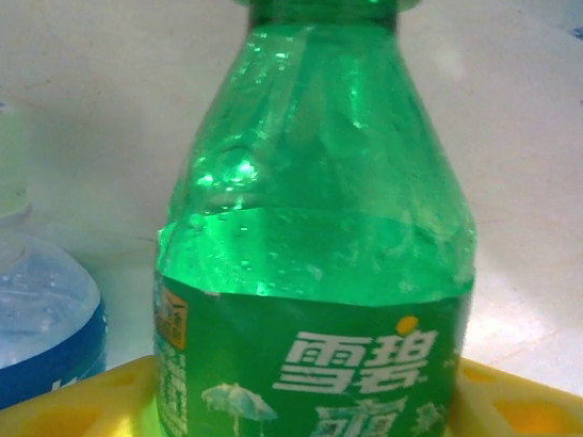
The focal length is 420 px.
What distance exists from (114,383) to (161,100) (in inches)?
2.59

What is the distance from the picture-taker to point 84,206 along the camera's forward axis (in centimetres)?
11.4

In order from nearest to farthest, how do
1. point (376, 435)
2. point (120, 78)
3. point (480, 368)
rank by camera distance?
point (376, 435), point (480, 368), point (120, 78)

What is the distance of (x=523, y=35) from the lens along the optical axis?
9.5 cm

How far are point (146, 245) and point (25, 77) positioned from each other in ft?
0.170

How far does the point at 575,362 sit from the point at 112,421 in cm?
12.3

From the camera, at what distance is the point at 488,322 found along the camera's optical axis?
0.117 meters

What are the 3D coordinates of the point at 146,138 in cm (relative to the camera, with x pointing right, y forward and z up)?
(-3.7, 10.7, 2.1)

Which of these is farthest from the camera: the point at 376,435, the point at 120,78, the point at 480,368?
the point at 120,78

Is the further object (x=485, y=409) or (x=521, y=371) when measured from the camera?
(x=521, y=371)

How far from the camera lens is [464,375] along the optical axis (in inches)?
3.10

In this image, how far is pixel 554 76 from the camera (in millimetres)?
97

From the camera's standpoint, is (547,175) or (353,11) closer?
(353,11)

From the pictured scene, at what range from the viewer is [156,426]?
0.255ft

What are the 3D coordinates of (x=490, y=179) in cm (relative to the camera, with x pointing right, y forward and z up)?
(5.0, 10.5, 1.0)

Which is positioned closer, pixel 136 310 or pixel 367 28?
pixel 367 28

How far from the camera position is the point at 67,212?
0.115 m

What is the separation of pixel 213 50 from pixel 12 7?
4.9 centimetres

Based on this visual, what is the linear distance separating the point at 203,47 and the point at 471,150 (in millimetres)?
70

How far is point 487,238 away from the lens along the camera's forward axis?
11.0 centimetres

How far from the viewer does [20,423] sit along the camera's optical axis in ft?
0.212

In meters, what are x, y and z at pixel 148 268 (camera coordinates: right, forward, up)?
(-0.040, 0.118, -0.014)
